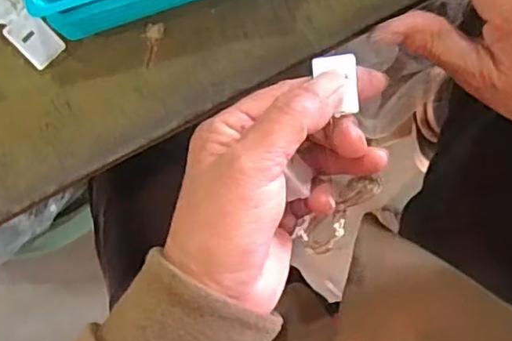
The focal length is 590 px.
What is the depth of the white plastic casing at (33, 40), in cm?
30.9
